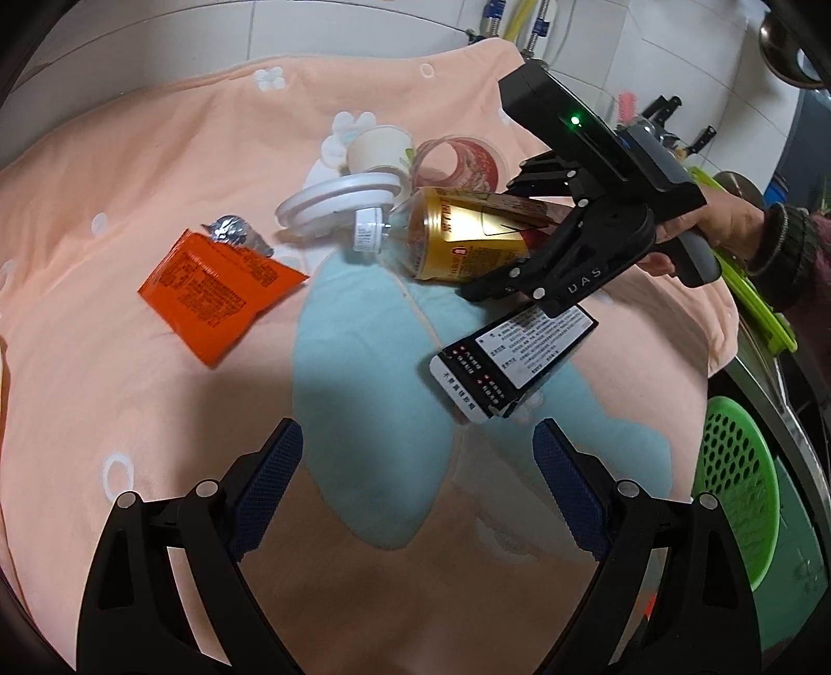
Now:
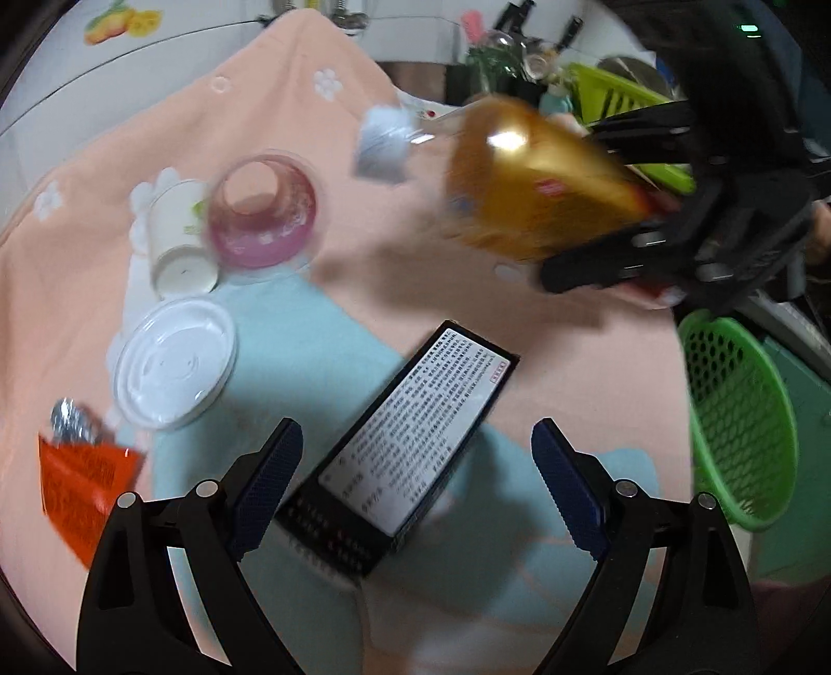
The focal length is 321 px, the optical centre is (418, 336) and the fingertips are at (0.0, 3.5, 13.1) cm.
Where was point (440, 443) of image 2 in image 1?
[551, 346]
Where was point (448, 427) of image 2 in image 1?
[557, 340]
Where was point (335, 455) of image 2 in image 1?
[489, 329]
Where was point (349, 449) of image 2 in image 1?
[498, 330]
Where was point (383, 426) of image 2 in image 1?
[519, 325]
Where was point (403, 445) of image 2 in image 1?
[530, 339]
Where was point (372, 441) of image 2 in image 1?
[512, 330]
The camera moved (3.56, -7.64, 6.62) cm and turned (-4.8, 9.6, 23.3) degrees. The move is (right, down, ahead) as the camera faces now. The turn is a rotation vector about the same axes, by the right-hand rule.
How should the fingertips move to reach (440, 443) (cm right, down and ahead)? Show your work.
Same point in image 1: (551, 346)
Lens distortion: small
Without the rotation = (551, 346) rotated by (4.8, -9.6, -23.3) degrees = (482, 279)
Disparity in y = 279 − 443 = -164 px
Pixels from centre = 279 − 336 = -57 px
Depth = (focal length × move down − pixels from centre × move ahead) / disparity = (321 × (-7.64) − (-57) × 6.62) / (-164) = (-2452.44 − (-377.34)) / (-164) = -2075.1 / (-164) = 12.7 cm
Right of the camera ≈ 0.9 cm
Down from the camera ≈ 4.4 cm
Offset = (right, down, depth) − fingertips = (0.9, 4.4, 12.7) − (0.0, 3.5, 13.1) = (0.9, 0.9, -0.4) cm
Between the fingers? yes
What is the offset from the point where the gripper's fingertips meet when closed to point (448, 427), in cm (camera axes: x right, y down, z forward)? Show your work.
Same point in image 1: (557, 340)
Lens distortion: small
Without the rotation = (557, 340) rotated by (4.8, -9.6, -23.3) degrees = (485, 272)
Disparity in y = 272 − 427 = -155 px
Pixels from centre = 272 − 336 = -64 px
Depth = (focal length × move down − pixels from centre × move ahead) / disparity = (321 × (-7.64) − (-64) × 6.62) / (-155) = (-2452.44 − (-423.68)) / (-155) = -2028.76 / (-155) = 13.1 cm
Right of the camera = (x − centre x) × depth / focal length = (448 − 418) × 13.1 / 321 = 1.2 cm
Down from the camera = (y − centre y) × depth / focal length = (427 − 336) × 13.1 / 321 = 3.7 cm
Offset = (right, down, depth) − fingertips = (1.2, 3.7, 13.1) − (0.0, 3.5, 13.1) = (1.2, 0.2, 0.0) cm
Between the fingers? yes
